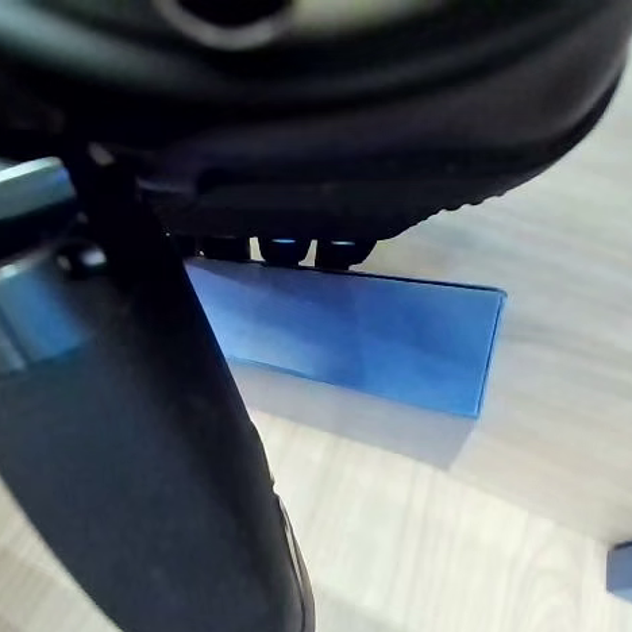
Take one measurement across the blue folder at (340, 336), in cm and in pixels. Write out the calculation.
Actual size ≈ 3.2 cm
Edges: (335, 385), (347, 272)
Apparent size = √((347 - 335)² + (385 - 272)²) = 114 px
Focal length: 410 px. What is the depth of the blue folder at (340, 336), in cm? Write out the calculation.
Depth = focal length · actual size / apparent size = 410 · 3.2 / 114 = 11.5 cm
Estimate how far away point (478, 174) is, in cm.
6.0
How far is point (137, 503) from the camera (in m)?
0.06
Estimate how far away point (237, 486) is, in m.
0.07
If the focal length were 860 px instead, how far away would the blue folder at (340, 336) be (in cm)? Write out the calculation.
Depth = focal length · actual size / apparent size = 860 · 3.2 / 114 = 24.1 cm
